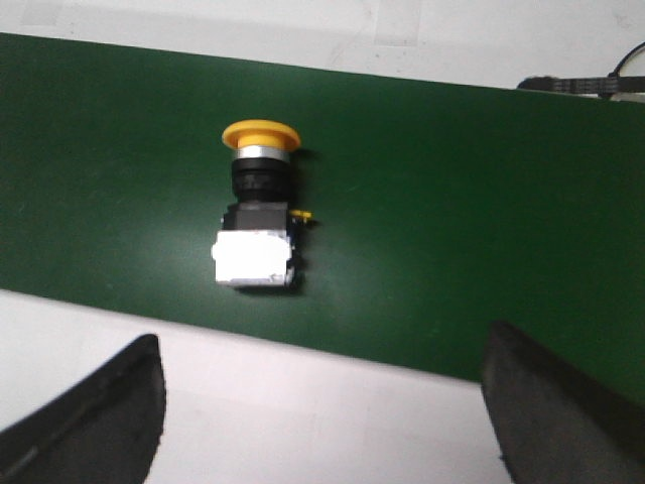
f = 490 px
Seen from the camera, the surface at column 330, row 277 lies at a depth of 252 mm.
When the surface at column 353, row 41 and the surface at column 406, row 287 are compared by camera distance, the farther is the surface at column 353, row 41.
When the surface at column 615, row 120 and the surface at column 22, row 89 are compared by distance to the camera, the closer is the surface at column 615, row 120.
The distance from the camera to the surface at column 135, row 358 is 99 mm.
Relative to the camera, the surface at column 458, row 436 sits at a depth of 290 mm.
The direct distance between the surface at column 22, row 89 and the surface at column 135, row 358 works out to 267 mm.
